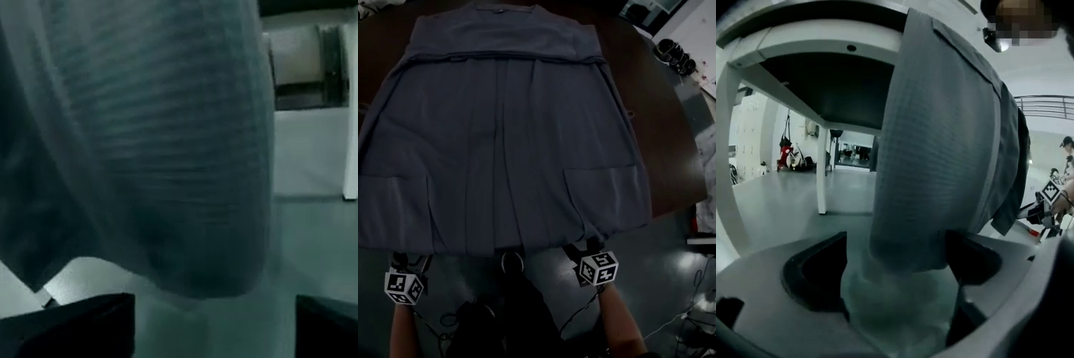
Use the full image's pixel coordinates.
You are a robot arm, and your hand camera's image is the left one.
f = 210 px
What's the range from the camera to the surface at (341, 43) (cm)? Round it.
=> That's 174 centimetres.
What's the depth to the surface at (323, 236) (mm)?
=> About 620 millimetres from the camera.
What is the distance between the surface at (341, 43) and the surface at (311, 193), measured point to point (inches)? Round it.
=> roughly 85 inches
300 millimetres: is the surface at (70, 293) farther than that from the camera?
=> yes
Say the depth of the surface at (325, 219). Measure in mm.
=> 681 millimetres from the camera.
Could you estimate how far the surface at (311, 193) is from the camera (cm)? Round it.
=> That's 83 centimetres.
